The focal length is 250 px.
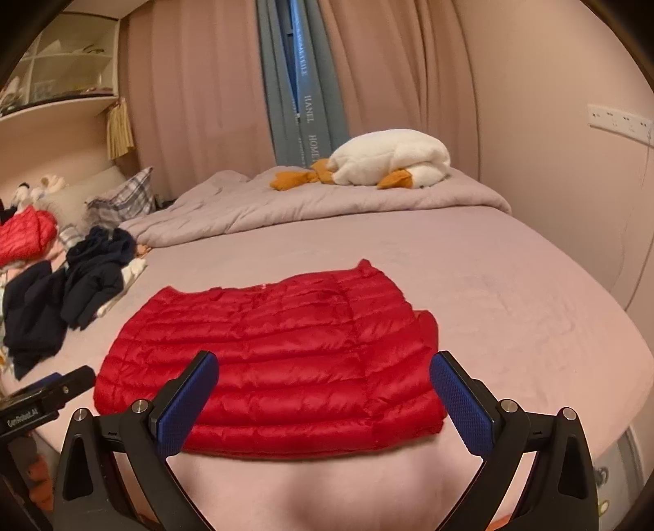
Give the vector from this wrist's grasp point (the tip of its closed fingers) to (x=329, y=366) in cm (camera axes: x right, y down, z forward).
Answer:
(0.3, 4.0, 8.9)

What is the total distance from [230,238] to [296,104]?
972mm

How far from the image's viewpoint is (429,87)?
1038 mm

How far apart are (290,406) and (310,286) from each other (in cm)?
17.7

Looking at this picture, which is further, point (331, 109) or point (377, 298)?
point (331, 109)

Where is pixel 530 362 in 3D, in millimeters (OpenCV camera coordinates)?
(268, 106, 236)

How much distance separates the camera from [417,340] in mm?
219

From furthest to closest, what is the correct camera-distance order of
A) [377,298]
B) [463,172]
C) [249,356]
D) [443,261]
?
[463,172] → [443,261] → [377,298] → [249,356]

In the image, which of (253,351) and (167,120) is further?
(167,120)

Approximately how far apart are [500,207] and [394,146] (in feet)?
1.426

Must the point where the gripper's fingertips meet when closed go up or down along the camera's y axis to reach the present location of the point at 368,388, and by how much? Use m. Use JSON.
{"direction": "down", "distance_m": 0.055}

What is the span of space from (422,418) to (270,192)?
1.022 m

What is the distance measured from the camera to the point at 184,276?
60.0 centimetres

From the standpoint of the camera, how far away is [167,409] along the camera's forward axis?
0.063m

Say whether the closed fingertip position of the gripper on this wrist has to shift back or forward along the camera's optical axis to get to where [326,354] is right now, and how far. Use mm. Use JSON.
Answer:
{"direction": "forward", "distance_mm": 104}

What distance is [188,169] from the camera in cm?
134.2

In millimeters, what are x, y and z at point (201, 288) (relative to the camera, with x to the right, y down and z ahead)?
(-288, 15, 536)

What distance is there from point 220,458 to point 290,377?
0.136m

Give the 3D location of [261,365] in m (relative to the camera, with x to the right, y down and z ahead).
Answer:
(-0.060, 0.079, 0.222)

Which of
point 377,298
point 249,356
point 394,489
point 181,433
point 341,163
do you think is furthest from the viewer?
point 341,163

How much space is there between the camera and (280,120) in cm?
120.5

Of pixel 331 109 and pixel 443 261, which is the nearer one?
pixel 443 261

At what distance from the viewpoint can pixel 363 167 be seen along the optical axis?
83.6 cm

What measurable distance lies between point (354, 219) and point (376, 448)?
65.8cm

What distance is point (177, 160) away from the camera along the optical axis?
4.265 feet

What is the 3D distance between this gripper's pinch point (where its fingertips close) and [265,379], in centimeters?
11.0

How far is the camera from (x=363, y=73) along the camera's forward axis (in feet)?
3.413
